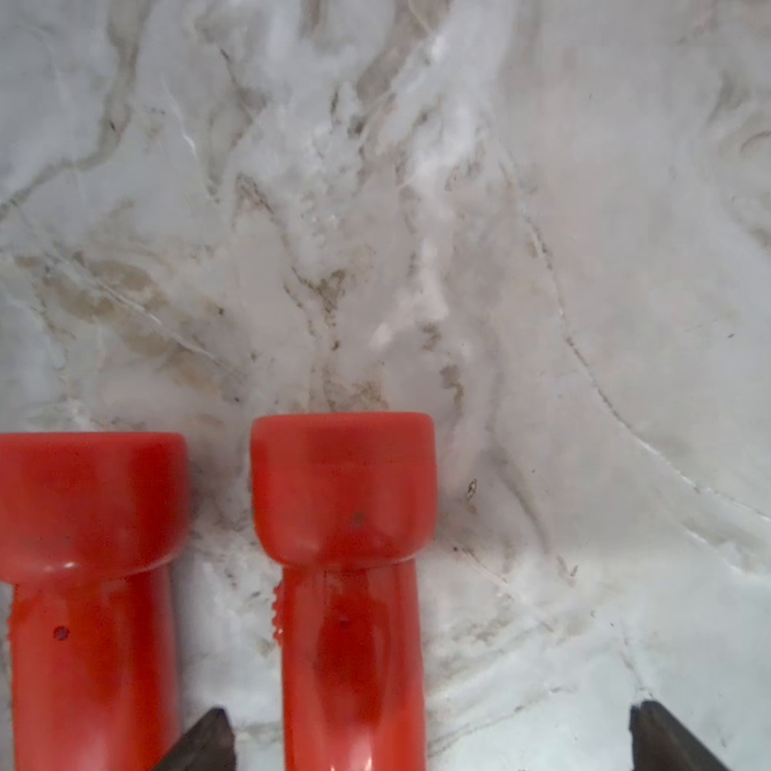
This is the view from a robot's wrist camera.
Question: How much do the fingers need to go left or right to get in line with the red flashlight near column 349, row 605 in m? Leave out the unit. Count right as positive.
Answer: -0.019

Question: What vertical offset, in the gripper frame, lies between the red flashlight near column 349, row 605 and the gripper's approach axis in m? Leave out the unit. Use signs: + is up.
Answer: +0.008

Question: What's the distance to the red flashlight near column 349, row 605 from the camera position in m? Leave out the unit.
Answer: 0.113

